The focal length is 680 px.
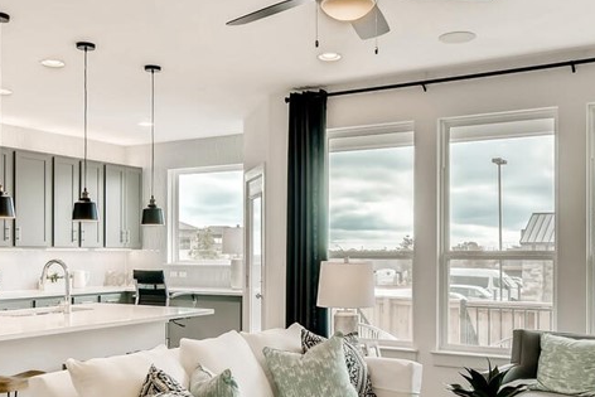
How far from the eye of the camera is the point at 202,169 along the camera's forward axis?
849 centimetres

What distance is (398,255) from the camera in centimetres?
555

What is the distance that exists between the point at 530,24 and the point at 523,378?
7.35 ft

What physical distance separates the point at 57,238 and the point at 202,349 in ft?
16.5

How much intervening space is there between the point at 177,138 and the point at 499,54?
4.53 meters

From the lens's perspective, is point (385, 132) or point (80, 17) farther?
point (385, 132)

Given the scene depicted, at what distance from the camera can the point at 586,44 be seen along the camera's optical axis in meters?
4.71

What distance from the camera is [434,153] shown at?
536 cm

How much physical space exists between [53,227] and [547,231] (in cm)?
539

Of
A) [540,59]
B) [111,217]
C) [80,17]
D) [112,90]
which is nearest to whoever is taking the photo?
[80,17]

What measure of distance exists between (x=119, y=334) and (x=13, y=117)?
3.45 m

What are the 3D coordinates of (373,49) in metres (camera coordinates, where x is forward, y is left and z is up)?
(4.79, -0.53, 1.01)

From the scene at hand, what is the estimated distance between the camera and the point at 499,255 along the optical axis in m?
5.10

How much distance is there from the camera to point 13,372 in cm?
416

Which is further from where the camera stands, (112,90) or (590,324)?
(112,90)

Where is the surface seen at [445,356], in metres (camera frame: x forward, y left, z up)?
(5.14, -1.15, -1.22)

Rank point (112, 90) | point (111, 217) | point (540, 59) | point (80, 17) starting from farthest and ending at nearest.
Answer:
1. point (111, 217)
2. point (112, 90)
3. point (540, 59)
4. point (80, 17)

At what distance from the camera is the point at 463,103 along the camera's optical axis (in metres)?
5.27

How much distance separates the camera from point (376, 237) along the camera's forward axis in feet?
18.6

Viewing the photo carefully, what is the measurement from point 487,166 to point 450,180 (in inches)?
11.9

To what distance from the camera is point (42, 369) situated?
170 inches

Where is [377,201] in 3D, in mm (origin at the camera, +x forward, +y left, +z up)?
(5708, -674, -34)
